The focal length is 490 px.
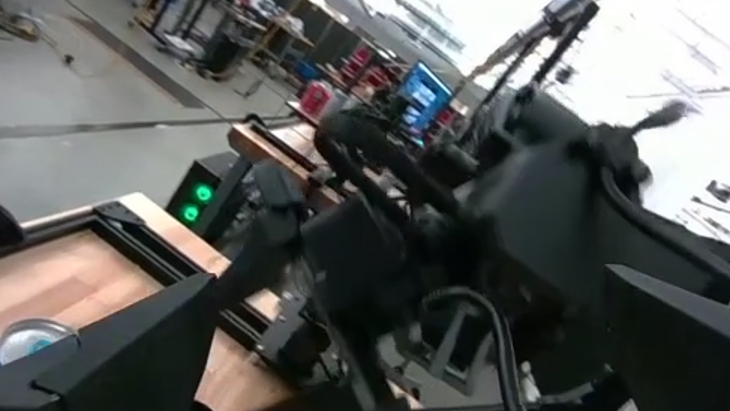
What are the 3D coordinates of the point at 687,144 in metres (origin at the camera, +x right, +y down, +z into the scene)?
(2.715, -0.511, 4.130)

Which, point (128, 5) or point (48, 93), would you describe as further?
point (128, 5)

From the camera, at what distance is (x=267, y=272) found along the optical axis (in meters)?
0.279

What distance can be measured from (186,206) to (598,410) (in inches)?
76.10

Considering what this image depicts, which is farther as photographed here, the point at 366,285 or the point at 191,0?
the point at 191,0

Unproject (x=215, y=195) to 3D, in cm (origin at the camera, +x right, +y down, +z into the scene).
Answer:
(-63.0, -4.0, 202.5)

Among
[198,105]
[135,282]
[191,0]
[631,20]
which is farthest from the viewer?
[191,0]

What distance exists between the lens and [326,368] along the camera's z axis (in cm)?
70.9

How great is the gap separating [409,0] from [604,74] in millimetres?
2026

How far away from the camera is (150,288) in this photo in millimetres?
685

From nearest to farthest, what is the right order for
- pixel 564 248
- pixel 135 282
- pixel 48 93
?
1. pixel 564 248
2. pixel 135 282
3. pixel 48 93

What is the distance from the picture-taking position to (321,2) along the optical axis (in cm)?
513.6

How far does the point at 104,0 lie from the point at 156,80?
1.738m

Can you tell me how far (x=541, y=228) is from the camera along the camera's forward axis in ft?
0.656

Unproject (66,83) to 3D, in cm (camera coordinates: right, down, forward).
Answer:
(-206.3, -84.4, 329.3)

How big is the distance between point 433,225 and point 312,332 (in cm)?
49.2

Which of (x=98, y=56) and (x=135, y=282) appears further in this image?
(x=98, y=56)

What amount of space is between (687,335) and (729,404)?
1.1cm

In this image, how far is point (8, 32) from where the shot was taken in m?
3.377

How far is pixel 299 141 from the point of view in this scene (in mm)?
2066

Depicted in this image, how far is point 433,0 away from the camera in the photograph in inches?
196.26

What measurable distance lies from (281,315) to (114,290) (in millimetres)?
252

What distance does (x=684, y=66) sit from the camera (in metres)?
4.067
